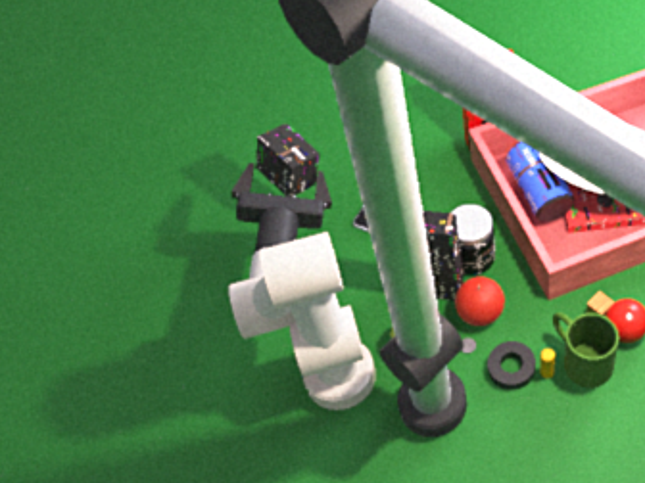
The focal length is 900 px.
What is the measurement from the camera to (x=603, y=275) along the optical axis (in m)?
1.297

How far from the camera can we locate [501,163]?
1.463 metres

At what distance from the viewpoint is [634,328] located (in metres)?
1.197

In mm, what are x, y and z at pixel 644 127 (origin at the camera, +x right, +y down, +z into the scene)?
(537, -192, 1452)

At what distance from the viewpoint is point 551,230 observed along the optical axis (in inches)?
53.88

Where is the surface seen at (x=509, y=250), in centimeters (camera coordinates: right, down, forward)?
(28.5, 1.5, 136.7)

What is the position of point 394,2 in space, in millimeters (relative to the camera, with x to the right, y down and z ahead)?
(51, -170, 644)

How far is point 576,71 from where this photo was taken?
1.556 m

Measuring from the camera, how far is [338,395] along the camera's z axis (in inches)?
49.06

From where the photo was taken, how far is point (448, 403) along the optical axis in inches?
47.38

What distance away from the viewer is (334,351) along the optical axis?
1177mm

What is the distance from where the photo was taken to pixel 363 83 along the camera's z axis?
70.7 centimetres
